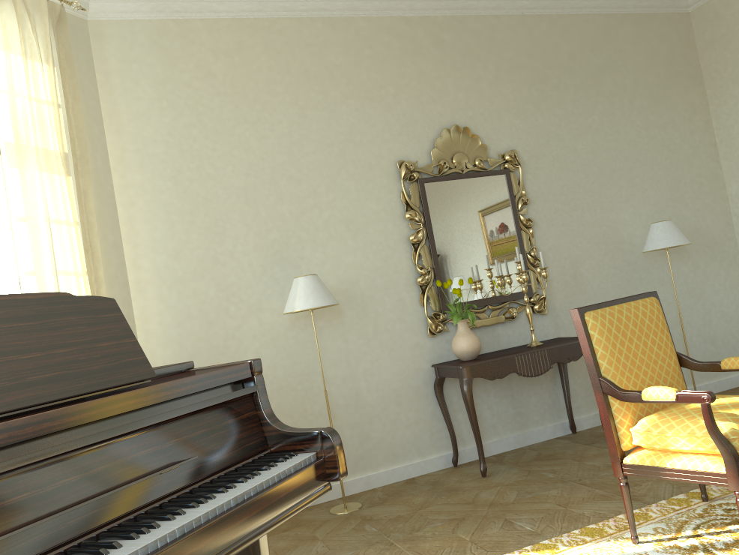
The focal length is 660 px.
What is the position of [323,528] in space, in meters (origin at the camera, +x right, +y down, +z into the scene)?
(-0.28, 1.52, 4.04)

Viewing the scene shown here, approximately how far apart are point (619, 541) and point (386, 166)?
120 inches

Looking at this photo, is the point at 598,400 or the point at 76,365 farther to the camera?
the point at 598,400

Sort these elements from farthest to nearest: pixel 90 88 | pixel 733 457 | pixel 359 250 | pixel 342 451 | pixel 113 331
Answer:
pixel 359 250, pixel 90 88, pixel 733 457, pixel 342 451, pixel 113 331

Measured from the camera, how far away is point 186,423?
1.84 metres

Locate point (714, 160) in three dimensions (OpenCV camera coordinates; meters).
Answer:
(3.21, -1.08, 6.17)

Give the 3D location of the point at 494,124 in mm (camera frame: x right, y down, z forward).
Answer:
(1019, -1252, 5421)

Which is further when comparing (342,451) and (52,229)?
(52,229)

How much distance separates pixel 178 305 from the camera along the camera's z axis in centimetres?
445

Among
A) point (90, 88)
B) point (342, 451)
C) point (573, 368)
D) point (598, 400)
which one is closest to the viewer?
point (342, 451)

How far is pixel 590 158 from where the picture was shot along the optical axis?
5.70m

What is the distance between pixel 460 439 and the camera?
16.5ft

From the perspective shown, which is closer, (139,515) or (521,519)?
(139,515)

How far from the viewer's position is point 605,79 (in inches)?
230

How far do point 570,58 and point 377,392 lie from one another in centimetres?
333

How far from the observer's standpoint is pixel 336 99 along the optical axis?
196 inches

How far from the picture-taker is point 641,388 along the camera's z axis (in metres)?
3.11

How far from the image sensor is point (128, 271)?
4367 mm

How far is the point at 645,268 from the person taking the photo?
227 inches

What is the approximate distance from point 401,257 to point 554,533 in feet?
7.65

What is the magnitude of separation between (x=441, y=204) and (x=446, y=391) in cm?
143

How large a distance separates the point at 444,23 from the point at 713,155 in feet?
9.39

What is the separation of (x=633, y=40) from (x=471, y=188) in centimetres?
229
